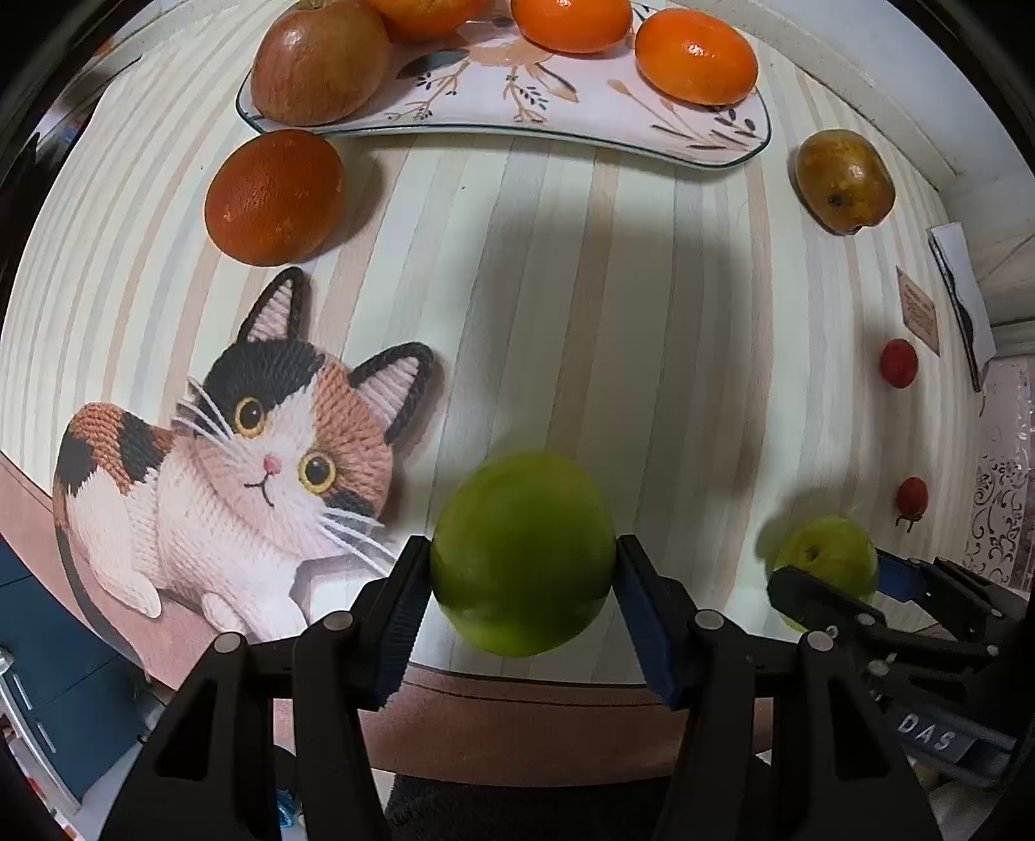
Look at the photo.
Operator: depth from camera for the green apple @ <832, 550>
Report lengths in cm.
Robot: 11.6 cm, roughly.
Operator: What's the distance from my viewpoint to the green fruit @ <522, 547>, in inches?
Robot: I'd say 3.6 in.
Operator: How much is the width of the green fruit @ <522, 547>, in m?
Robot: The green fruit @ <522, 547>: about 0.051 m.
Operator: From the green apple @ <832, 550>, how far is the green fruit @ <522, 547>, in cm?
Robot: My estimate is 12.5 cm.
